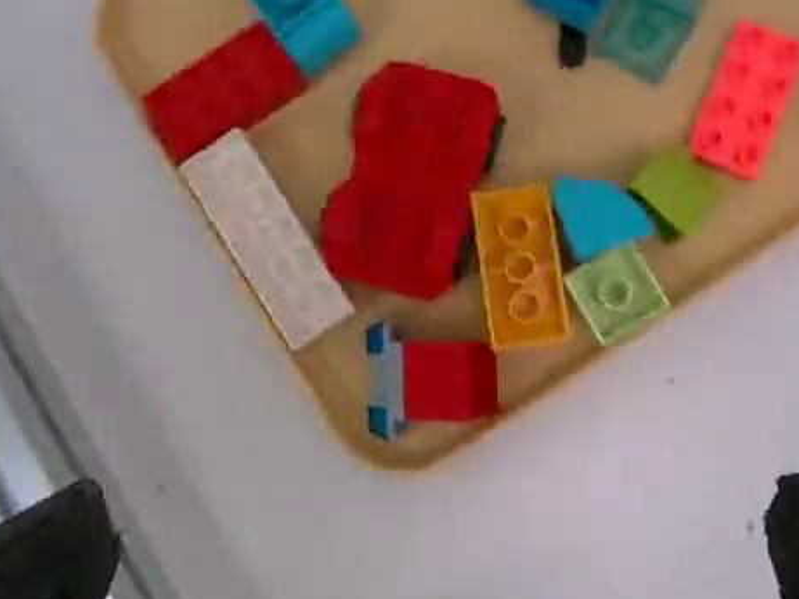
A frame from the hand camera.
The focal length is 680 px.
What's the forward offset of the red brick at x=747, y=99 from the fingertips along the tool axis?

About 22.2 cm.

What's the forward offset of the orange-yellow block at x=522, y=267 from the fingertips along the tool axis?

About 18.1 cm.

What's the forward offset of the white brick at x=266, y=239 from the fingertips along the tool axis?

About 19.9 cm.

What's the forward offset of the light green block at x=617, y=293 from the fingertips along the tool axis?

About 17.3 cm.

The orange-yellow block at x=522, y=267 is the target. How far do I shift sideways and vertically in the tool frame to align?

3.4 cm to the right, 4.9 cm down.

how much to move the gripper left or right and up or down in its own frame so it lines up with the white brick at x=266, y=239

7.6 cm to the left, 4.5 cm down.

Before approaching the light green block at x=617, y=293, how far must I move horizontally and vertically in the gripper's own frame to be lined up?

7.2 cm to the right, 5.7 cm down.

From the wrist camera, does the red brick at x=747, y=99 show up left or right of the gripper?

Right.

